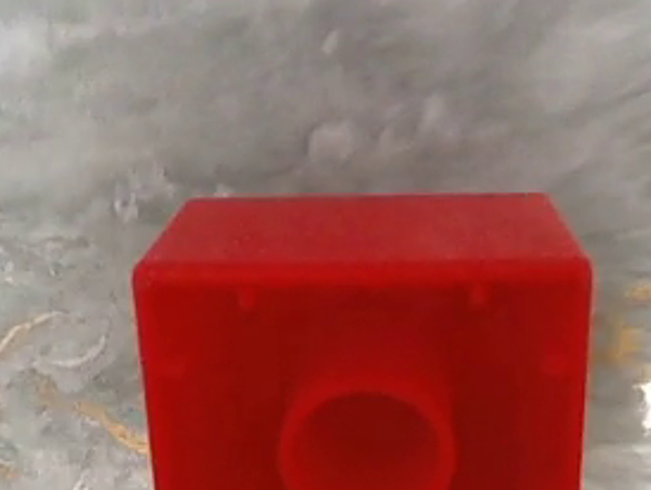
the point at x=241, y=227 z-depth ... 75 millimeters
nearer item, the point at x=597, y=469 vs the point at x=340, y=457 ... The point at x=340, y=457
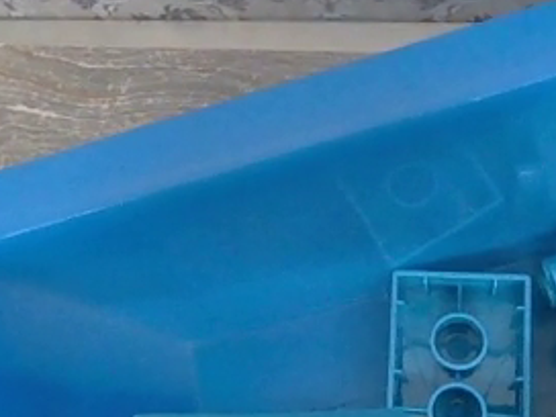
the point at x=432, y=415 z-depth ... 183 millimeters
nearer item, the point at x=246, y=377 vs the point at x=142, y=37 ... The point at x=246, y=377
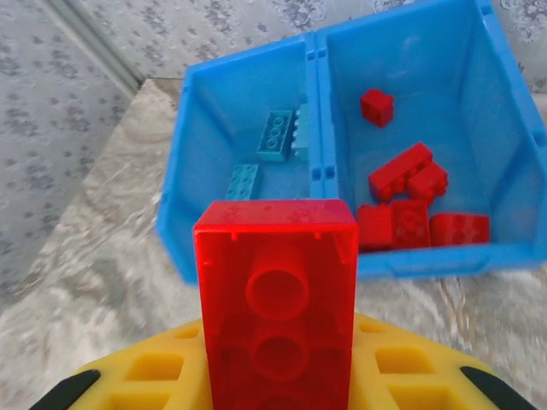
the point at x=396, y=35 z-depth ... 326 millimeters
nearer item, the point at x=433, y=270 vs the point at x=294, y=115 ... The point at x=433, y=270
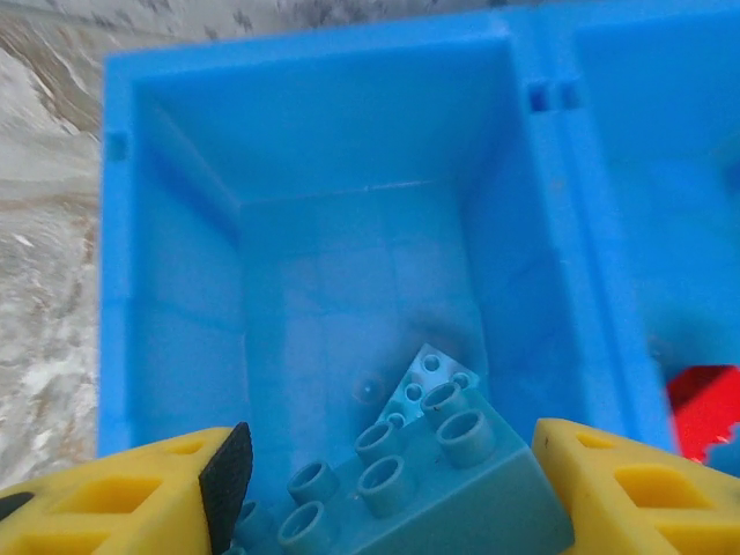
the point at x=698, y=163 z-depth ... 253 millimeters
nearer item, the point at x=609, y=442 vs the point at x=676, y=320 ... The point at x=609, y=442
